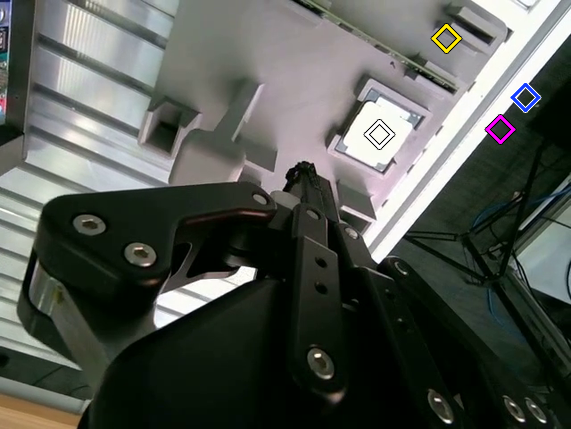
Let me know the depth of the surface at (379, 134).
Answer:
around 274 millimetres
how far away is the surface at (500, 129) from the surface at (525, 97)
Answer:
around 109 millimetres
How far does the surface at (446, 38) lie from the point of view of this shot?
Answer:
around 250 millimetres
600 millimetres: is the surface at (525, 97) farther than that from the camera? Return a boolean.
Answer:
true
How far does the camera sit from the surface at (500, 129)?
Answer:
around 1121 millimetres
